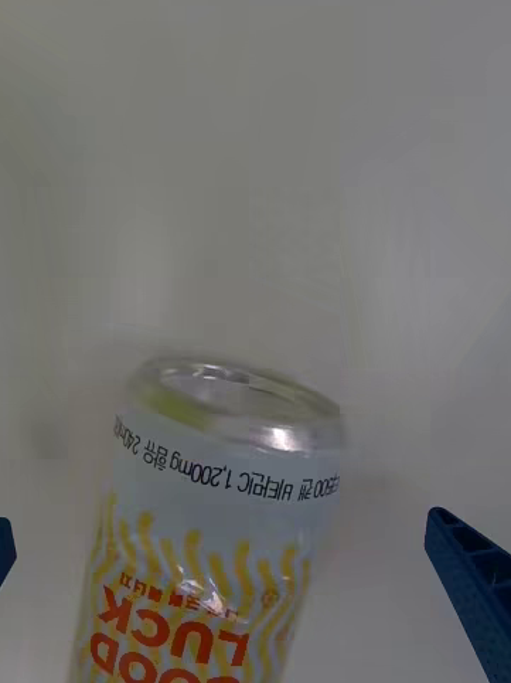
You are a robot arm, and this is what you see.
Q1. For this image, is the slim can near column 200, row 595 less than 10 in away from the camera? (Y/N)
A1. Y

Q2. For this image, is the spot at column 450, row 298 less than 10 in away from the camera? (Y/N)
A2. Y

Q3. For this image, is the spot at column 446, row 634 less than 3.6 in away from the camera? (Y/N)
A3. N

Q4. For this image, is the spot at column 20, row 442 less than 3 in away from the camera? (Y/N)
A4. N

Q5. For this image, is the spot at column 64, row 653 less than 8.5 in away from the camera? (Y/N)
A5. Y

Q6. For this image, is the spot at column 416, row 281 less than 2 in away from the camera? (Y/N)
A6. N

